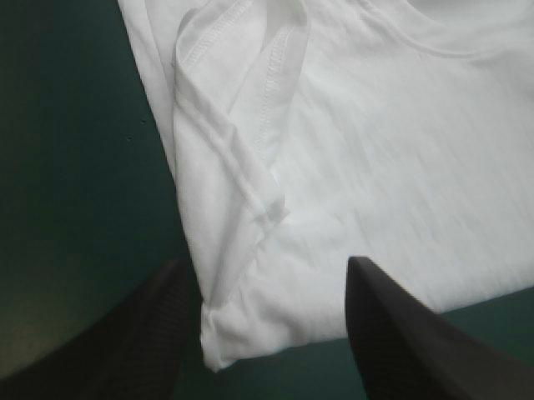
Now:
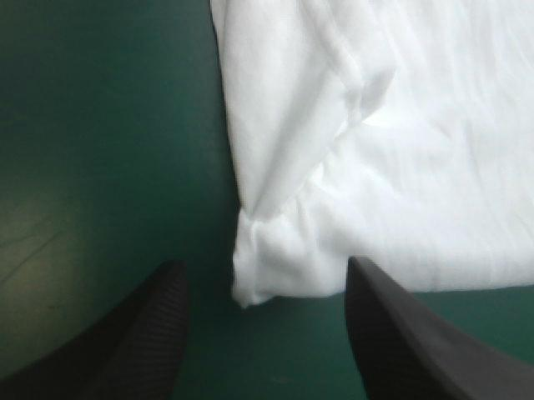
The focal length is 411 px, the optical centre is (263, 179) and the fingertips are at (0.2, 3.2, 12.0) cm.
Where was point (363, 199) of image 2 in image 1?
[287, 279]
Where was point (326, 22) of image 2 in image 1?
[237, 174]
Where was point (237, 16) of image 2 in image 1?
[183, 174]
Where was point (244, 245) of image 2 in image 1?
[206, 328]
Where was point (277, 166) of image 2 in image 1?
[219, 271]
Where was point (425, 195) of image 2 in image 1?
[333, 267]
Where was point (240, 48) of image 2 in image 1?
[188, 195]
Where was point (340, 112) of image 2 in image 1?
[255, 229]
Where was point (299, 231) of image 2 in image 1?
[242, 311]
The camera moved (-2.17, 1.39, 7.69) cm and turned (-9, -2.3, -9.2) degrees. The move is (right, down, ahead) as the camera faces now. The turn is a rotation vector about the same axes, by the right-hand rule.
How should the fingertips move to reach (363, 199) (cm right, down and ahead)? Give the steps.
Same point in image 1: (287, 279)
Lens distortion: small
Without the rotation = (287, 279) rotated by (9, 2.3, 9.2) degrees = (292, 217)
Parallax in x = 292 − 363 = -71 px
Pixels from centre = 292 − 263 = 29 px
Depth = (focal length × move right − pixels from centre × move ahead) / parallax = (411 × (-2.17) − 29 × 7.69) / (-71) = (-891.87 − 223.01) / (-71) = -1114.88 / (-71) = 15.7 cm
Right of the camera = (x − centre x) × depth / focal length = (363 − 263) × 15.7 / 411 = 3.8 cm
Down from the camera = (y − centre y) × depth / focal length = (199 − 179) × 15.7 / 411 = 0.8 cm
Offset = (right, down, depth) − fingertips = (3.8, 0.8, 15.7) − (0.2, 3.2, 12.0) = (3.6, -2.4, 3.7) cm
If I closed now, would that point be between the fingertips? no
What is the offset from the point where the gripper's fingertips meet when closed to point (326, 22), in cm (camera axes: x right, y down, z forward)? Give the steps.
Same point in image 1: (237, 174)
Lens distortion: small
Without the rotation = (237, 174) rotated by (9, 2.3, 9.2) degrees = (260, 106)
Parallax in y = 106 − 22 = 84 px
Pixels from centre = 106 − 179 = -73 px
Depth = (focal length × move down − pixels from centre × move ahead) / parallax = (411 × 1.39 − (-73) × 7.69) / 84 = (571.29 − (-561.37)) / 84 = 1132.66 / 84 = 13.5 cm
Right of the camera = (x − centre x) × depth / focal length = (326 − 263) × 13.5 / 411 = 2.1 cm
Down from the camera = (y − centre y) × depth / focal length = (22 − 179) × 13.5 / 411 = -5.2 cm
Offset = (right, down, depth) − fingertips = (2.1, -5.2, 13.5) − (0.2, 3.2, 12.0) = (1.9, -8.4, 1.5) cm
If I closed now, would that point be between the fingertips? no
